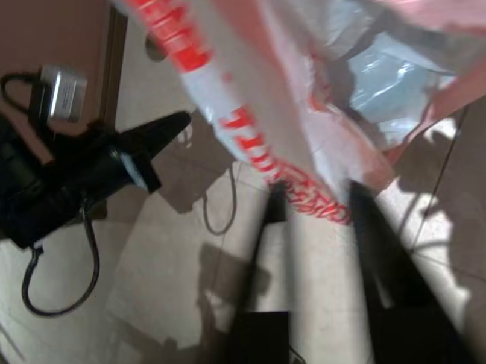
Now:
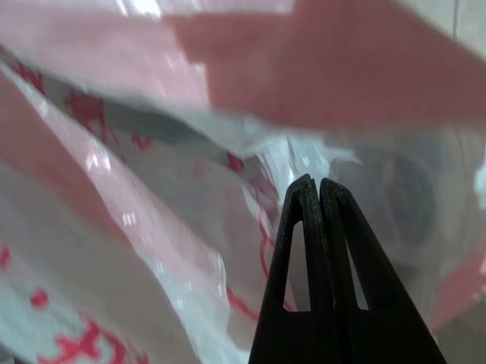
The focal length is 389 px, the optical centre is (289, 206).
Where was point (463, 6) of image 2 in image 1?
out of view
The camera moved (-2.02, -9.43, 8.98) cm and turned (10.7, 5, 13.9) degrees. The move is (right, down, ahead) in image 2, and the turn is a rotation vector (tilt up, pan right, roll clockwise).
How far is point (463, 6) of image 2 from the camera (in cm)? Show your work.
Match in image 1: out of view, so can't triangulate
Estimated depth ~ 42.3 cm
